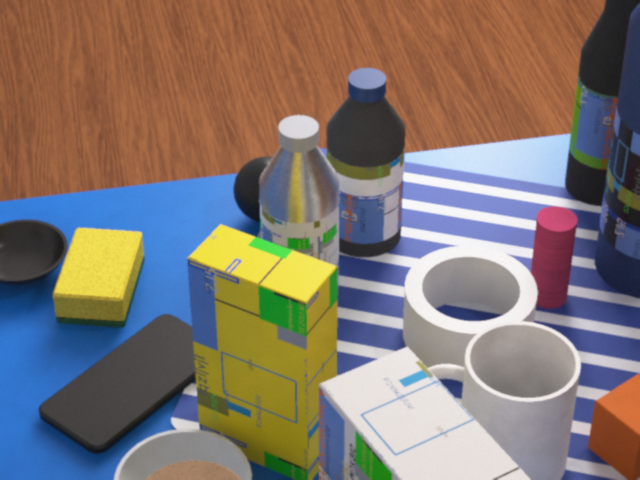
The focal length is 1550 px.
Compute the depth of the spot at pixel (505,200) in camera coordinates. Answer in metres. Digits only.
=> 1.36
what is distance between the bottle at (368,166) and the mug at (521,374)
Answer in metres. Digits only.
=> 0.22
Depth-wise, the bottle at (368,166) or the spot at pixel (503,83): which comes first?
=> bottle at (368,166)
From the camera, how far is the mug at (521,374)? Answer in metres. Digits only.
=> 1.13
The spot at pixel (459,52) is how far from the spot at pixel (316,367)? Answer in metres. Digits only.
=> 2.16
